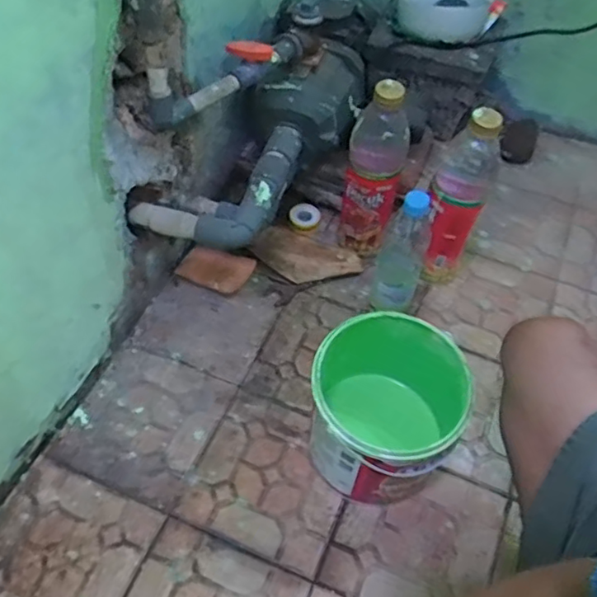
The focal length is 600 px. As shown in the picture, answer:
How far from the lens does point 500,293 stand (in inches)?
39.87

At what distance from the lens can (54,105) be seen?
0.600 metres

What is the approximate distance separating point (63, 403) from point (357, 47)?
2.396 ft

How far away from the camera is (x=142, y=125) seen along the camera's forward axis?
2.587 ft

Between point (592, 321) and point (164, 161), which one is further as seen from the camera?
point (592, 321)

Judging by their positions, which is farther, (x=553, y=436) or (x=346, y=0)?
(x=346, y=0)

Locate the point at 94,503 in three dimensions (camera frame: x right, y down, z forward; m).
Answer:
(-0.262, 0.263, 0.774)

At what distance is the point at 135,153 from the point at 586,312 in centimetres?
75.5

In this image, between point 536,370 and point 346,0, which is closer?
point 536,370

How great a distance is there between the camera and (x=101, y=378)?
88.0 centimetres

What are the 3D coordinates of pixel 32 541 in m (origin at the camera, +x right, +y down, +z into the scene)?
(-0.328, 0.300, 0.745)

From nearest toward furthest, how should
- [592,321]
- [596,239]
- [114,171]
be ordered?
1. [114,171]
2. [592,321]
3. [596,239]

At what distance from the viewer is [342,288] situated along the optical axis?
3.279 ft

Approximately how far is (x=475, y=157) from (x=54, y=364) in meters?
0.631

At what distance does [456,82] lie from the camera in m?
1.026

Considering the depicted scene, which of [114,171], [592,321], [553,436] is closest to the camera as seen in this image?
[553,436]

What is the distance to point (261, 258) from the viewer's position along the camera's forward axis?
1011 mm

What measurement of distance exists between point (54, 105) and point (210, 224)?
255 millimetres

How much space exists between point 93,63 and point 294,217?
0.504m

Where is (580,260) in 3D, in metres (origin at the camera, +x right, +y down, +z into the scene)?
(0.504, -0.067, 1.078)

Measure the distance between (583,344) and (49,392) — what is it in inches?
25.48

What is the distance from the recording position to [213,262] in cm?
98.5

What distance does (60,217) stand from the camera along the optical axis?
68.7cm
